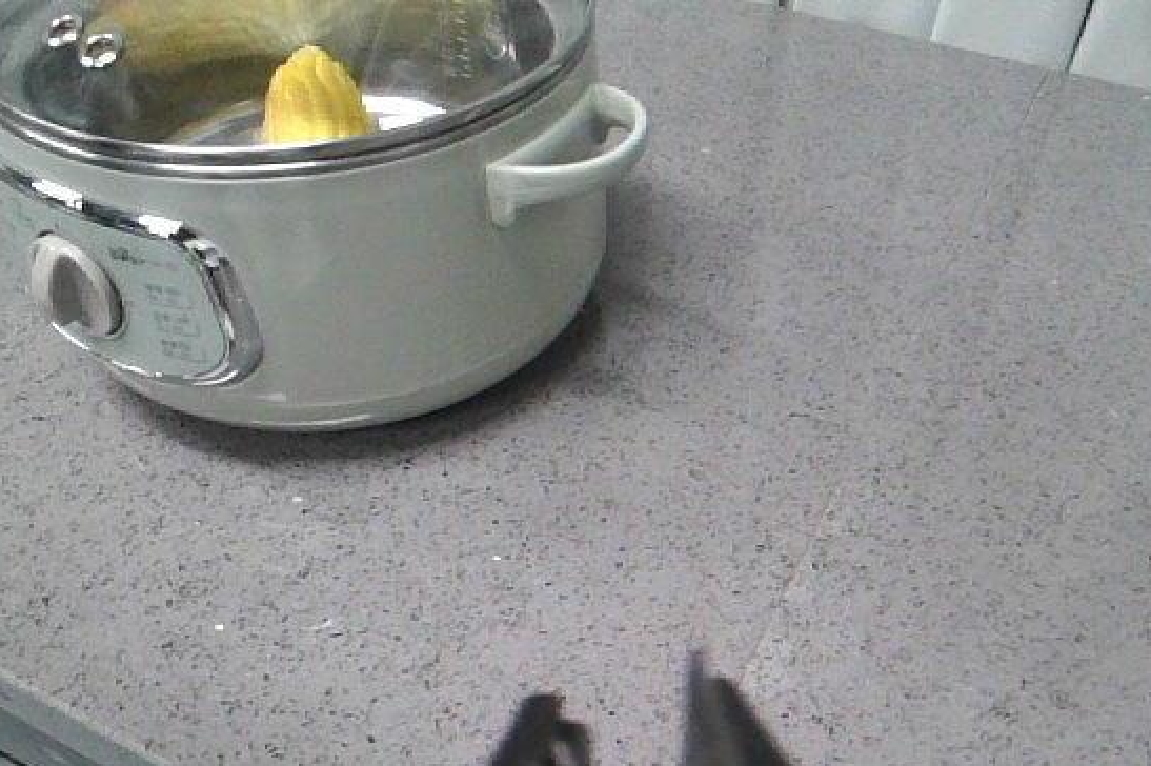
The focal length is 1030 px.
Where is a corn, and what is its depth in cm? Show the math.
Location: (312, 104)
Opposite edges: (268, 94), (360, 94)
Size in pixels = 360 - 268 = 92 px
Actual size ≈ 4.0 cm
Distance = focal length · actual size / size in pixels = 1030 · 4.0 / 92 = 44.8 cm
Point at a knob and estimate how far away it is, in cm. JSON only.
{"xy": [74, 293], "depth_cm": 37.0}
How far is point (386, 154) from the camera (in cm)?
34.1
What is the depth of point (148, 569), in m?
0.394
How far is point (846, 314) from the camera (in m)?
0.502
